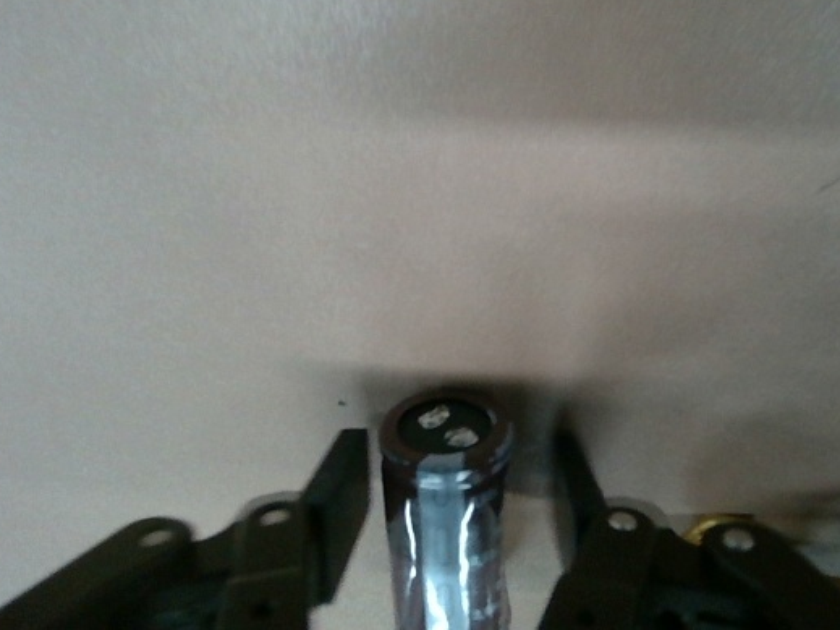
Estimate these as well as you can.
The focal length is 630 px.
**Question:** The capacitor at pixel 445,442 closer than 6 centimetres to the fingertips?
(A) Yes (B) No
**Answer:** A

